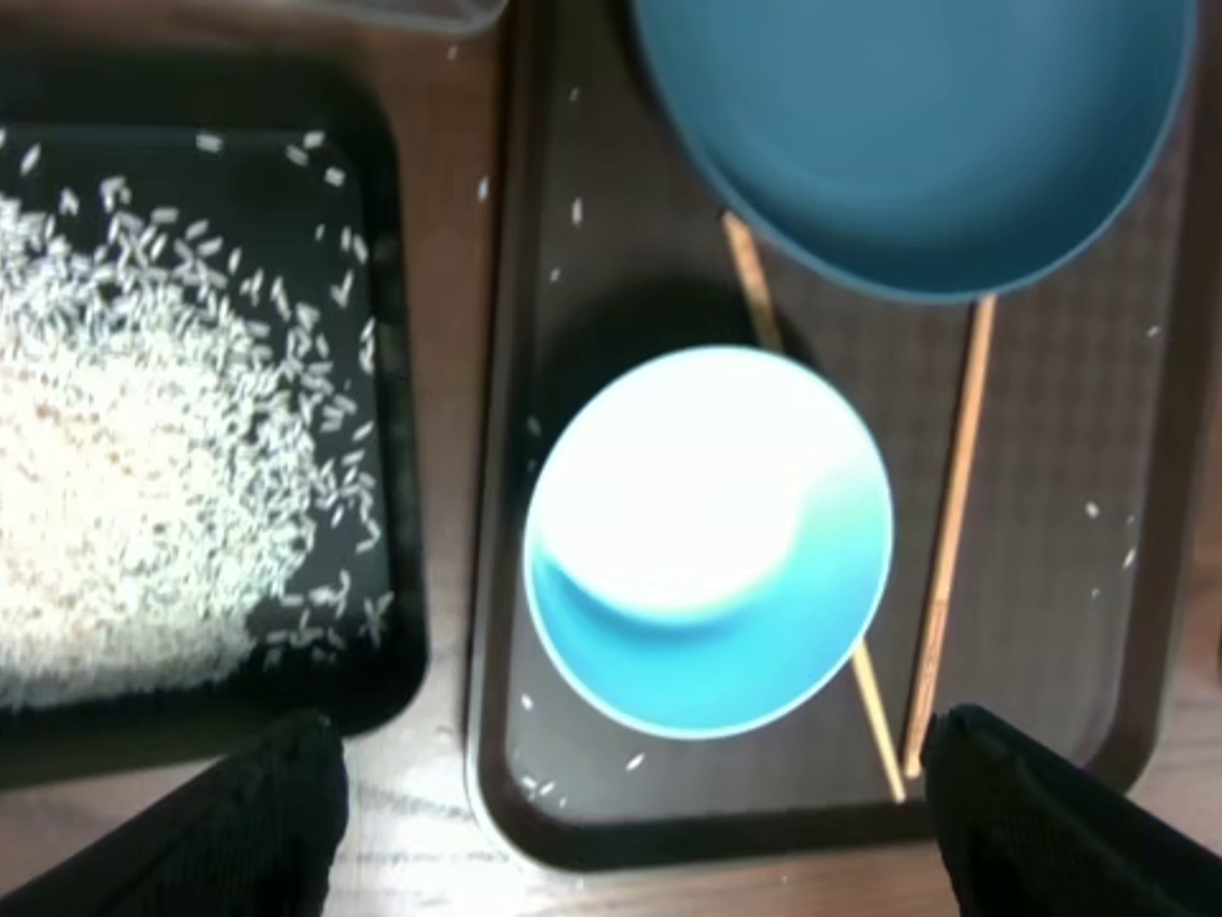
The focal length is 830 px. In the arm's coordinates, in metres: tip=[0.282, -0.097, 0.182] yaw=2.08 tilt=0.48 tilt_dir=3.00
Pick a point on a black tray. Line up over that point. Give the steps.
Black tray: pixel (110, 105)
Where the gripper would land: (453, 517)
Gap right in the image ≈ -0.096 m
Gap up in the image ≈ 0.121 m
Image right, in the arm's axes = (cos(yaw), sin(yaw)) = (cos(2.08), sin(2.08)) = (-0.487, 0.873)
Image up, in the arm's axes = (-sin(yaw), cos(yaw)) = (-0.873, -0.487)
Move = gap right · image right + gap up · image up = -0.096 · (-0.487, 0.873) + 0.121 · (-0.873, -0.487) = (-0.059, -0.143) m
New position = tip + move = (0.282, -0.097) + (-0.059, -0.143) = (0.223, -0.240) m
Distance to move = √((-0.059)² + (-0.143)²) = 0.155 m
Lined up to begin with (within 0.02 m)? 0.155 ≥ 0.02, so no
